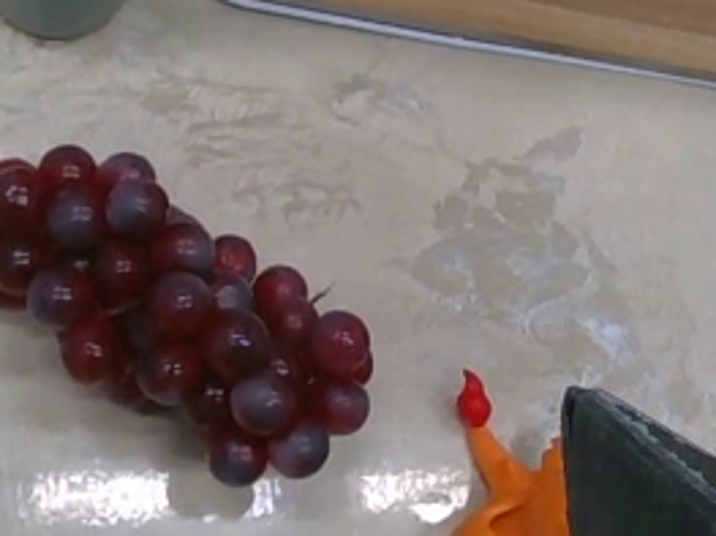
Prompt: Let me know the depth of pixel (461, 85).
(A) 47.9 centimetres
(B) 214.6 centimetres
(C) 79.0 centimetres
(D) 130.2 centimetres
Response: (A) 47.9 centimetres

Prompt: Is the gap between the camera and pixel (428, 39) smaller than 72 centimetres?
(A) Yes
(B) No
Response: (A) Yes

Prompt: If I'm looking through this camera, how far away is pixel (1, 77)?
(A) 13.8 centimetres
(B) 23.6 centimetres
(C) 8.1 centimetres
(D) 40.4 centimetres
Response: (D) 40.4 centimetres

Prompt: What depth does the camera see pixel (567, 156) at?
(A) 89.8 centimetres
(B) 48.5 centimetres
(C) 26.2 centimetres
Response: (B) 48.5 centimetres

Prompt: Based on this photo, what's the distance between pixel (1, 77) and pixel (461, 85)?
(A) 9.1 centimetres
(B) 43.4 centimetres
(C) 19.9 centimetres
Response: (C) 19.9 centimetres

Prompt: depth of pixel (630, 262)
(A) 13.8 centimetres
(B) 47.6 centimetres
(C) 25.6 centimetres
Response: (B) 47.6 centimetres

